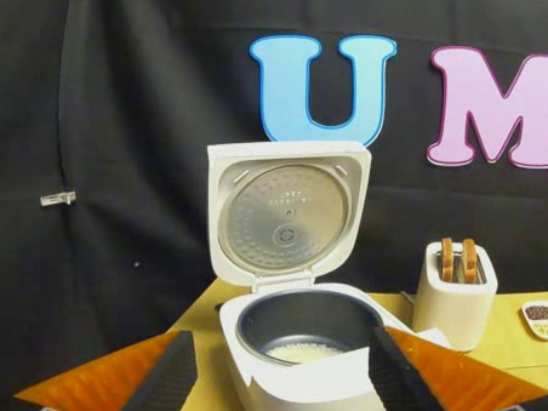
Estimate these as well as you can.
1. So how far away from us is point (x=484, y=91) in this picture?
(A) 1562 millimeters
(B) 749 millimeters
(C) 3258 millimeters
(B) 749 millimeters
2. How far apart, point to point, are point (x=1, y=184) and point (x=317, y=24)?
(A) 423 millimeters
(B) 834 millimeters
(B) 834 millimeters
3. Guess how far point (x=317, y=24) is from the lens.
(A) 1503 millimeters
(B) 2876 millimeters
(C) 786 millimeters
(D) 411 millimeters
(C) 786 millimeters
